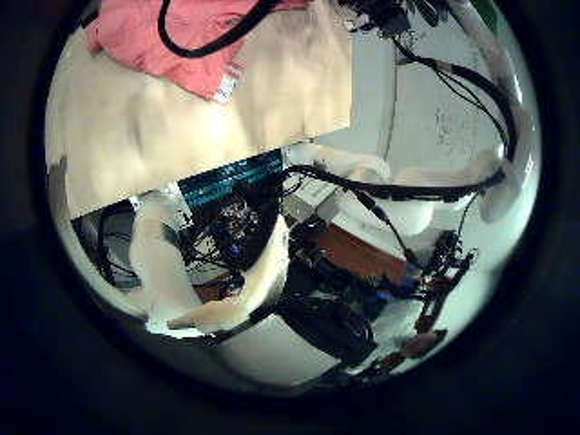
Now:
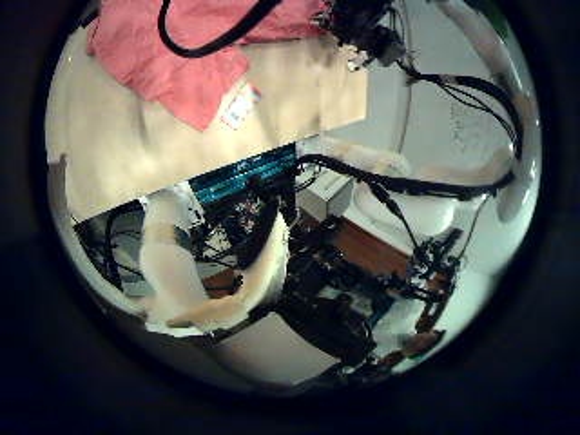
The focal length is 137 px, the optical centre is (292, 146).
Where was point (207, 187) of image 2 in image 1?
[195, 190]
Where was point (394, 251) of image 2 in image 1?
[382, 254]
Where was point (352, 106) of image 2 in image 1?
[337, 111]
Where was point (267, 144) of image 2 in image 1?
[253, 148]
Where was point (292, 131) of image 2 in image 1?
[278, 136]
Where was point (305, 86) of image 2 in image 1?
[290, 94]
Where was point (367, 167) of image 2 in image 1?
[350, 173]
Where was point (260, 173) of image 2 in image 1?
[245, 178]
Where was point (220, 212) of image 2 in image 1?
[207, 216]
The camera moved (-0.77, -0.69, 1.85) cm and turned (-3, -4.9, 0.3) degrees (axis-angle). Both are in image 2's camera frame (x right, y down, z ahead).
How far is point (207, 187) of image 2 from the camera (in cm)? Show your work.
In image 1: (195, 190)
Lens distortion: too large to triangulate
Depth ≈ 30.6 cm
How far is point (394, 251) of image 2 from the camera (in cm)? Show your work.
In image 1: (382, 254)
Lens distortion: too large to triangulate
Depth ≈ 93.0 cm
